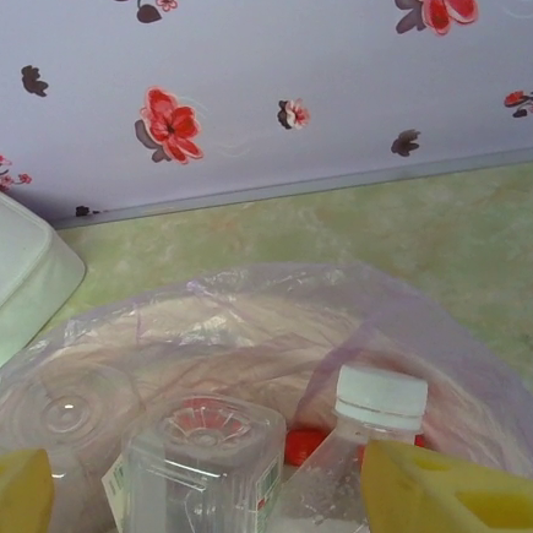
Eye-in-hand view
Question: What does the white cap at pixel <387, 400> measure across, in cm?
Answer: About 2.2 cm.

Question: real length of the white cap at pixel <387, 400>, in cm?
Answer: About 3.3 cm.

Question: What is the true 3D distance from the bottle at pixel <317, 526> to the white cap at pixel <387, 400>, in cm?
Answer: About 5.5 cm.

